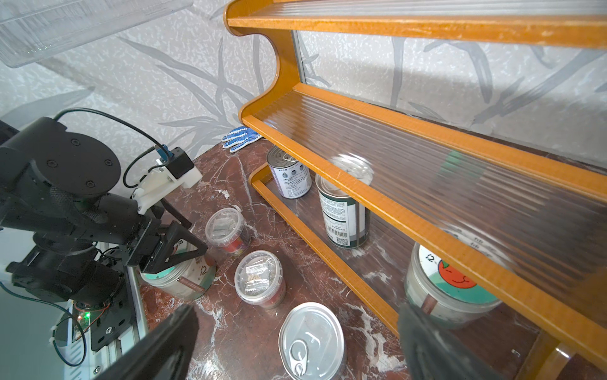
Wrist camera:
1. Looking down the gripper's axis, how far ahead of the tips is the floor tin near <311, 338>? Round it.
0.09 m
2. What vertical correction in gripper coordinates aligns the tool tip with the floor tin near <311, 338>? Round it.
down 0.16 m
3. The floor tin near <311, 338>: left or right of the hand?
right
